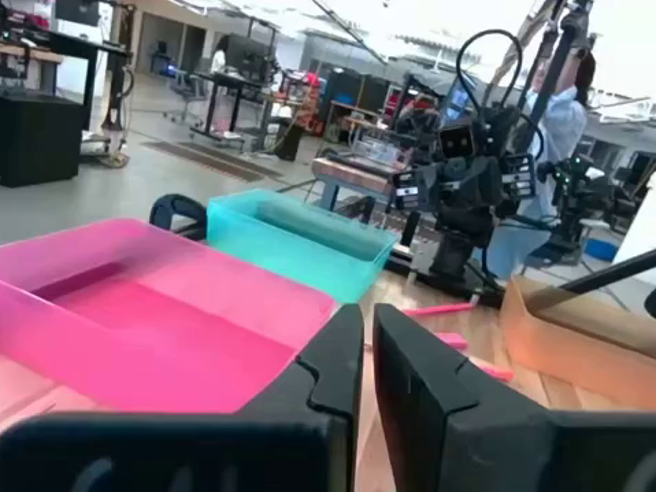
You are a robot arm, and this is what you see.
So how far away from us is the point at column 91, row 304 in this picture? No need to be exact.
Depth: 43 centimetres.
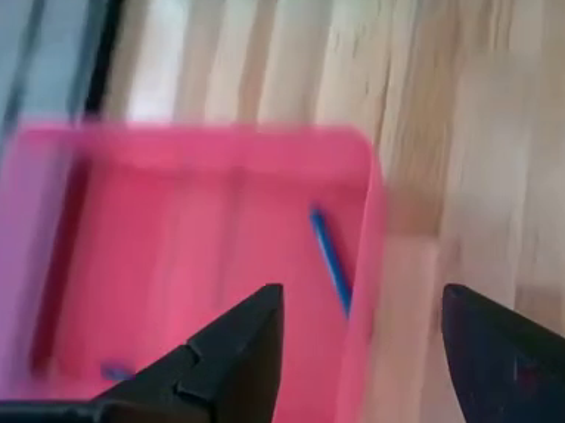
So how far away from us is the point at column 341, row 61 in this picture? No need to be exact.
Depth: 32 centimetres.
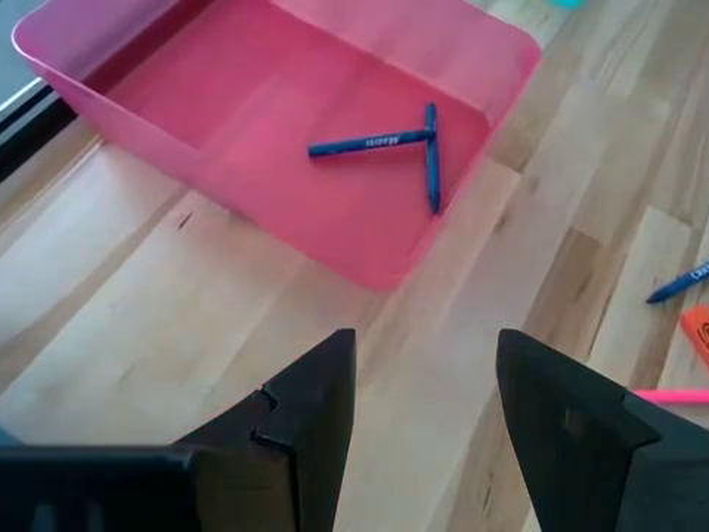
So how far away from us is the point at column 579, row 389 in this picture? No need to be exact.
Depth: 7 centimetres.
